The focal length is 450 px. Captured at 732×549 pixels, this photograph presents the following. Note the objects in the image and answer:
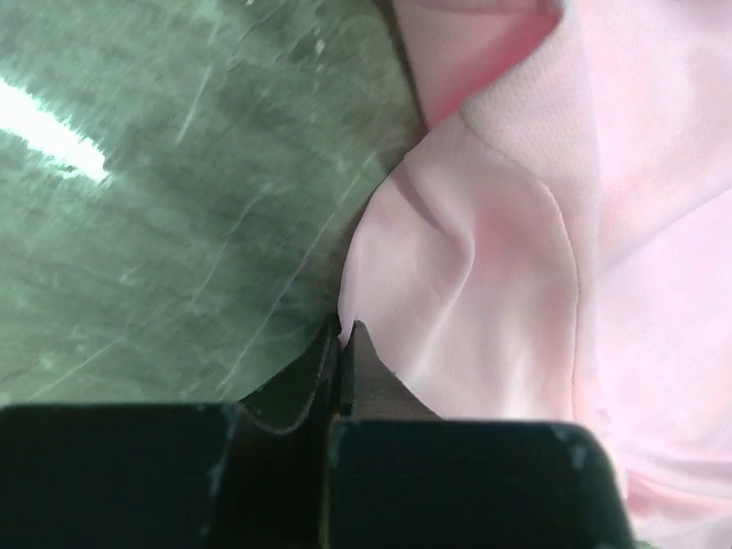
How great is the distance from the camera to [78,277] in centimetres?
11.7

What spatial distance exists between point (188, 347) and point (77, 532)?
0.115 m

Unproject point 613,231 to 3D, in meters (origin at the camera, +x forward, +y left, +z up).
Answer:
(0.166, -0.093, 0.017)

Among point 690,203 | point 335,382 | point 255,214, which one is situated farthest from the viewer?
point 690,203

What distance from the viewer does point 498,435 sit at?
33 millimetres

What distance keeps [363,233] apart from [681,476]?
292 millimetres

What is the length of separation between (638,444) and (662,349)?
2.66 inches

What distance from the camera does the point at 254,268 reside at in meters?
0.134

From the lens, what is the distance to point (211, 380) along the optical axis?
0.477 feet

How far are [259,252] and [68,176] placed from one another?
0.050 m

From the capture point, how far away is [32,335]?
12.0cm

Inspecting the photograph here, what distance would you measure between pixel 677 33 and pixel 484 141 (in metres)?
0.082

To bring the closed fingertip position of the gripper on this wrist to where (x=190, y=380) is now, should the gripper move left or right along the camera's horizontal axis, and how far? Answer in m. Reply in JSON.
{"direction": "left", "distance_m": 0.050}

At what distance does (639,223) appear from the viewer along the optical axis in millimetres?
168

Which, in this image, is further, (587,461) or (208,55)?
(208,55)

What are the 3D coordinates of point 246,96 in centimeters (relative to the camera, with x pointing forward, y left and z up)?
(11.2, 3.0, 4.6)

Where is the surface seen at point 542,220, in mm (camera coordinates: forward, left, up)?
(141, -56, 18)

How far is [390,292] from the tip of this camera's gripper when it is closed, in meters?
0.019

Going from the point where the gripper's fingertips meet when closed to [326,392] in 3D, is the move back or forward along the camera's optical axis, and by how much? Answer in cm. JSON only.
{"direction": "back", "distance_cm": 6.2}

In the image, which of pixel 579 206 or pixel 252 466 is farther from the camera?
pixel 579 206

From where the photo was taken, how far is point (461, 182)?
0.132 meters

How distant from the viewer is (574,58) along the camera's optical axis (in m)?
0.117

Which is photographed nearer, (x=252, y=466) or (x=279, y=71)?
(x=252, y=466)

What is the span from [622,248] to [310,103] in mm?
133

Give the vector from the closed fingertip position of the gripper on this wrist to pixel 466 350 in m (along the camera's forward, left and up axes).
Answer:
(0.021, -0.044, -0.010)

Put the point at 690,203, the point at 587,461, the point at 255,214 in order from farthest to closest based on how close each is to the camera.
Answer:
the point at 690,203, the point at 255,214, the point at 587,461

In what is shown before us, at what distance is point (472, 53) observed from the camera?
0.114 metres
